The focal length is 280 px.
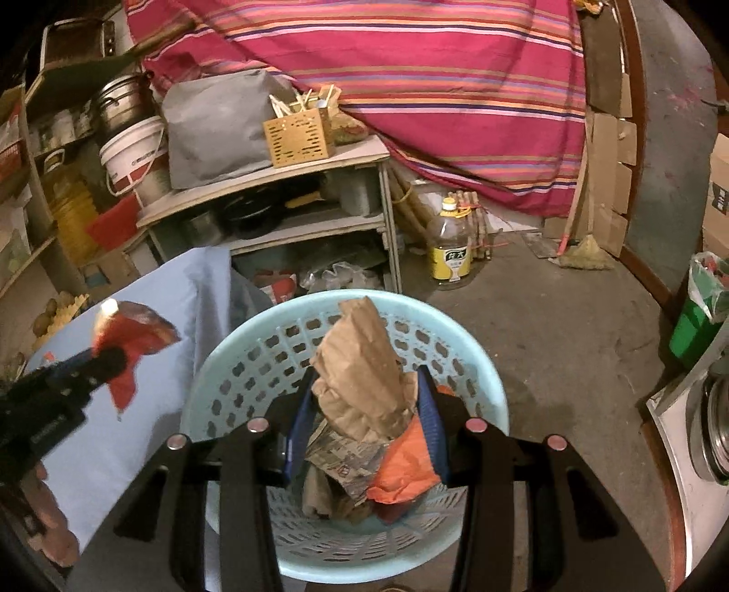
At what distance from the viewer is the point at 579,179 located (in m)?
0.92

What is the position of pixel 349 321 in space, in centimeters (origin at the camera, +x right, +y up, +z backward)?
(-0.6, -0.8, -10.6)

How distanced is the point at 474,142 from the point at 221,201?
92.9cm

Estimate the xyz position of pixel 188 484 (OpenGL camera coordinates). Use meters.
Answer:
(-0.047, -0.049, -0.051)

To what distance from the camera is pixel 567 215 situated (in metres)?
1.10

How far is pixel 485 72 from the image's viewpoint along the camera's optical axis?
2.289 feet

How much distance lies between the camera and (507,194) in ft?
3.42

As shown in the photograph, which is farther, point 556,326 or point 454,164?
point 454,164

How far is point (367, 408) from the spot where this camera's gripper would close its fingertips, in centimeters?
2.9

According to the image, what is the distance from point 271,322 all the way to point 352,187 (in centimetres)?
56.1

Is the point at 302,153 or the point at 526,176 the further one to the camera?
the point at 526,176

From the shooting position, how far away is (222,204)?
0.80m

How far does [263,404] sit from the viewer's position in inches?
11.04

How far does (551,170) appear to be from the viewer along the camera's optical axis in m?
0.96

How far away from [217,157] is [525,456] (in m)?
0.89

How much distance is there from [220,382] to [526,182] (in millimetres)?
1273

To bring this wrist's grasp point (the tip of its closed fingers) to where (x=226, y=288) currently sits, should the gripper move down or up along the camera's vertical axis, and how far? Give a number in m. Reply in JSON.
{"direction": "up", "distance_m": 0.052}

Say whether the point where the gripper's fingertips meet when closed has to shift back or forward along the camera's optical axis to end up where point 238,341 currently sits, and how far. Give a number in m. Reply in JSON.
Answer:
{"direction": "forward", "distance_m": 0.119}

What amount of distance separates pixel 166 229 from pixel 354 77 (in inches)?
31.73

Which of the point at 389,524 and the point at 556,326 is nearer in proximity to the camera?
the point at 389,524

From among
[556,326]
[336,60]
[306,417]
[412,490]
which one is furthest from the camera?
[556,326]

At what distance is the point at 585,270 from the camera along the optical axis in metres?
0.99

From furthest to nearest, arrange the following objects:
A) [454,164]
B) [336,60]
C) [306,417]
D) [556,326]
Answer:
[454,164] → [556,326] → [336,60] → [306,417]

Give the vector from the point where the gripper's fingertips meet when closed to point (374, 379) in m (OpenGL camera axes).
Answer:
(0.002, 0.006, 0.026)

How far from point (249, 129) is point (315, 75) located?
13.63 inches

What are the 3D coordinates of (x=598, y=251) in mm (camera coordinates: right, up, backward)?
(1083, 220, -962)

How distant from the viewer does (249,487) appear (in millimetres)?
50
